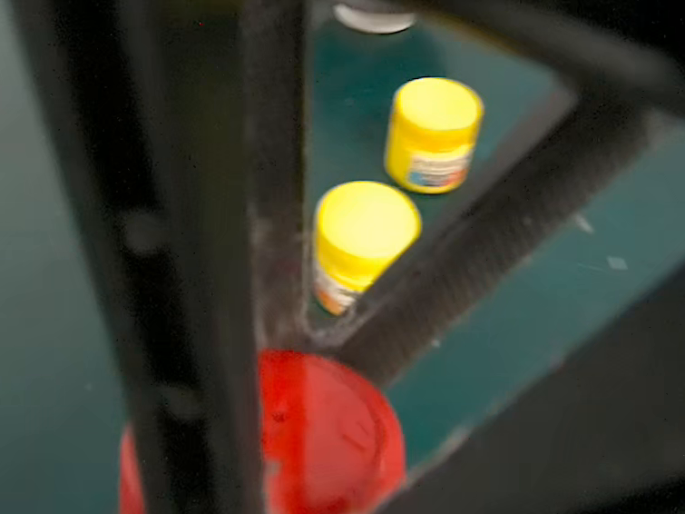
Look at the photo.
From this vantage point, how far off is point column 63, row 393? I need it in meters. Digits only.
0.190
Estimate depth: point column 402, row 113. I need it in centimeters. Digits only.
23.7
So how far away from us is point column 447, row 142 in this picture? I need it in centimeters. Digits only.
23.4
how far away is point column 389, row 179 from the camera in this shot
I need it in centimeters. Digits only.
26.4
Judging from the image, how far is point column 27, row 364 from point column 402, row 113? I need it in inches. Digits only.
6.2
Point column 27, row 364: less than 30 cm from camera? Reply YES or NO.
YES.
